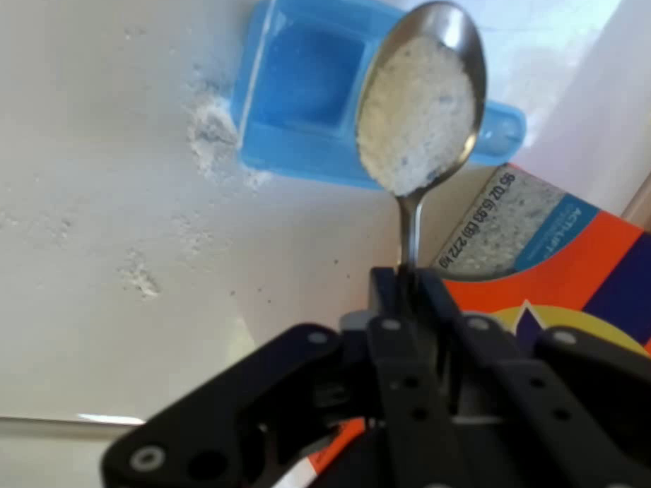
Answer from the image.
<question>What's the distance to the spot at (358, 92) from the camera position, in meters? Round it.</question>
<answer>It's 0.23 meters away.</answer>
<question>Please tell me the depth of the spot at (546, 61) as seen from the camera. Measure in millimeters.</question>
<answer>Roughly 285 millimeters.</answer>
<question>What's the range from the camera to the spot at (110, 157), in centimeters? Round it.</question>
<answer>I'd estimate 20 centimeters.</answer>
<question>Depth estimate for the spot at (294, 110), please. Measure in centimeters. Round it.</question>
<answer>Around 22 centimeters.</answer>
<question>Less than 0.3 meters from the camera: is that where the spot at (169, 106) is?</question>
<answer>yes</answer>
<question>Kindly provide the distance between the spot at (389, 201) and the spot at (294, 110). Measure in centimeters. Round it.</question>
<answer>It comes to 8 centimeters.</answer>
